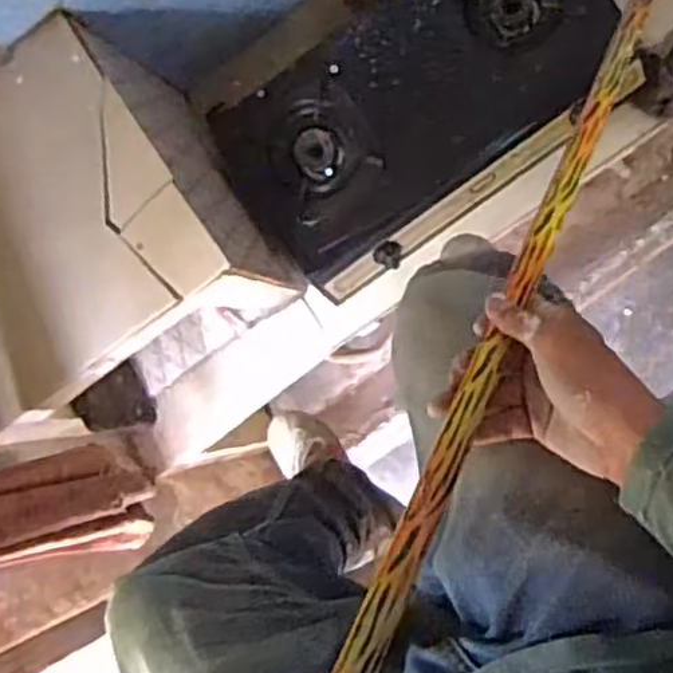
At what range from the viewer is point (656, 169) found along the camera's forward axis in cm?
185.5

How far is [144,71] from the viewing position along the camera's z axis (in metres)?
1.450

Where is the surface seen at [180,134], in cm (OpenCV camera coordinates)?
(-25.8, -34.7, 148.2)

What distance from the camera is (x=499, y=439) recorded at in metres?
0.498

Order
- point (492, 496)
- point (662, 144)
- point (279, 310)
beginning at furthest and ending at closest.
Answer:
point (662, 144)
point (279, 310)
point (492, 496)

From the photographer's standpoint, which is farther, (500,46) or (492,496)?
(500,46)

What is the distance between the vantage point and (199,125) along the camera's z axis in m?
1.598

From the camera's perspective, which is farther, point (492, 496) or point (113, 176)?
point (113, 176)

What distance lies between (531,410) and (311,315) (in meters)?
1.089

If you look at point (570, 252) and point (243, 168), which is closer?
point (243, 168)

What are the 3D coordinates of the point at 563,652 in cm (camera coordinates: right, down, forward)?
(13.8, 19.2, 46.2)

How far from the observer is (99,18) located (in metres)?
1.340

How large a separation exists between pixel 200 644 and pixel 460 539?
0.212m

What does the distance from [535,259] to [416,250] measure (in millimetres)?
897

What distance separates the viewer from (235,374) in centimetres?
165.9

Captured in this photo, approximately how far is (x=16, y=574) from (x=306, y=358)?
0.643 metres

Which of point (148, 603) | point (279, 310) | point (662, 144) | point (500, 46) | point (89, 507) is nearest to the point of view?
point (148, 603)

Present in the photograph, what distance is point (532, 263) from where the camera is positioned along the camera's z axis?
53.3cm

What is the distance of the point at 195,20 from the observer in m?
1.478

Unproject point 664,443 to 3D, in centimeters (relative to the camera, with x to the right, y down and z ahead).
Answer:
(18.1, 5.9, 41.8)

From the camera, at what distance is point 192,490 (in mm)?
1717

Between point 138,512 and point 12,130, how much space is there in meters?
0.599

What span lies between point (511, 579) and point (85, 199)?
0.958 meters
